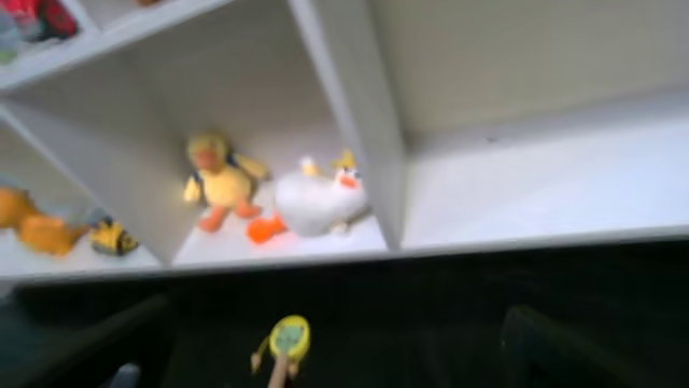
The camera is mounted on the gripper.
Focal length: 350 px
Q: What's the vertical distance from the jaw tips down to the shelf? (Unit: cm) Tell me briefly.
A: The tips are 20.4 cm up.
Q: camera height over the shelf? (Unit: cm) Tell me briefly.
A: It's 28.7 cm up.
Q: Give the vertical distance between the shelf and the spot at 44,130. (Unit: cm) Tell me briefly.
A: It's 21.4 cm up.
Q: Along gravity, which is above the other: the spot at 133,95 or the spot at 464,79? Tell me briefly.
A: The spot at 133,95 is higher.
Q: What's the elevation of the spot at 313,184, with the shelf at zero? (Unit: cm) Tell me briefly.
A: It's 6.5 cm up.
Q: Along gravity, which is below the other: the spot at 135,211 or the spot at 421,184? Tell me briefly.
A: It's the spot at 421,184.
